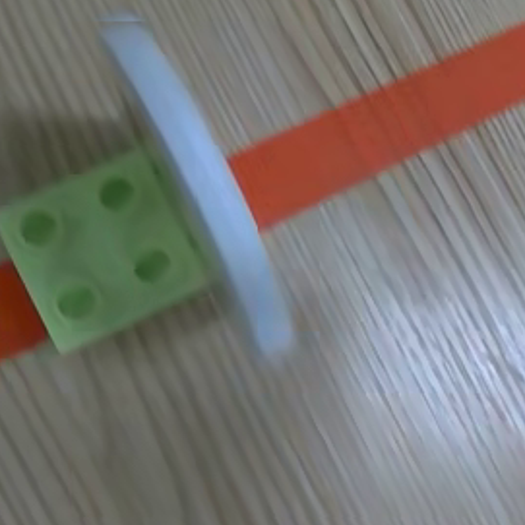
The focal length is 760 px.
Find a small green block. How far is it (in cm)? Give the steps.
Position in the image: (101, 252)
Opposite edges: (70, 176), (137, 323)
Size in the image = sqrt((137 - 70)**2 + (323 - 176)**2) = 162 px
True size ~ 3.3 cm
Distance = focal length * true size / size in the image = 760 * 3.3 / 162 = 15.5 cm
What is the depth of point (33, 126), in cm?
17.4
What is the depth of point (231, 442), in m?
0.17
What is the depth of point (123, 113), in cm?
18.0
